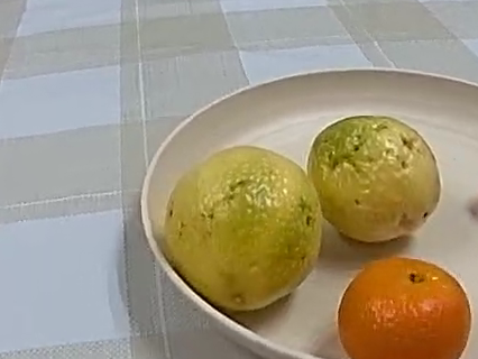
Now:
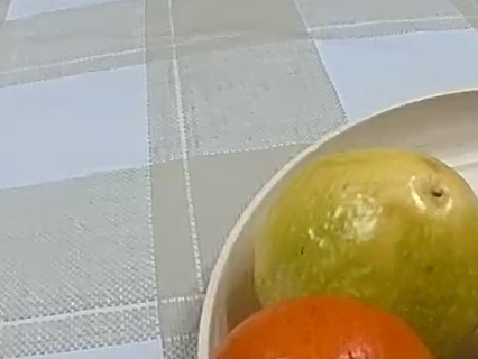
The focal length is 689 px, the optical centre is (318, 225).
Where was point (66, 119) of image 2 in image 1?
[65, 98]
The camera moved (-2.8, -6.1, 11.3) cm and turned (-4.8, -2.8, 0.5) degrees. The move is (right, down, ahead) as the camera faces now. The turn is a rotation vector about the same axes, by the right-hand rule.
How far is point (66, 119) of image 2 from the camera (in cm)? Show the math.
In image 1: (65, 98)
Lens distortion: too large to triangulate
Estimated depth ≈ 25.5 cm
